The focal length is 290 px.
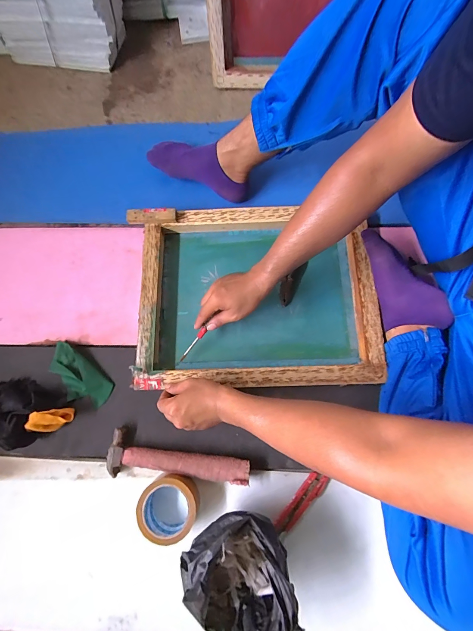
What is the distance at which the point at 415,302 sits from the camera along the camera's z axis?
53.4 cm

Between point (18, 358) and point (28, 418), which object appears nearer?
point (28, 418)

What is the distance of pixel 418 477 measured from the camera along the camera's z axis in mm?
270

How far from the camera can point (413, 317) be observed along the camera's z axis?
1.753 feet

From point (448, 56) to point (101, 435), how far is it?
2.389ft

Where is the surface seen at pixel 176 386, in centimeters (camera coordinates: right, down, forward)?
(-10.7, 12.8, 52.2)

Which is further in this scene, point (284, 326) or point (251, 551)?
point (284, 326)

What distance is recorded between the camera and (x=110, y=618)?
19.37 inches

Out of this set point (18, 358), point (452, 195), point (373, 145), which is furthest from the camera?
point (18, 358)

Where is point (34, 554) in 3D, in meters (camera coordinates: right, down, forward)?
(-0.362, 0.429, 0.522)

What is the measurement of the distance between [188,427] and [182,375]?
4.09 inches

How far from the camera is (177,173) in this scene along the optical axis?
0.638 m

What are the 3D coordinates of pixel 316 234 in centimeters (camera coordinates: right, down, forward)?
(12.3, -12.4, 44.5)

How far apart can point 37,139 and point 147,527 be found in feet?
2.845

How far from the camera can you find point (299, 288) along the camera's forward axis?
610 millimetres

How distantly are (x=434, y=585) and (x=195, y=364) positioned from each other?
0.470 meters

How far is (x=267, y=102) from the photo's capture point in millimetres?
472

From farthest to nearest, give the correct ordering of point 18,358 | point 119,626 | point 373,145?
point 18,358 > point 119,626 > point 373,145

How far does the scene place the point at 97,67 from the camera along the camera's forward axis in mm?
760

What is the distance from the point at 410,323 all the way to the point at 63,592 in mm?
776

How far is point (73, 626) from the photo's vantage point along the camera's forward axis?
1.615ft

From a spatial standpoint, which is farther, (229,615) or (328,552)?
(328,552)

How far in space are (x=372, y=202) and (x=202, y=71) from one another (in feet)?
1.999
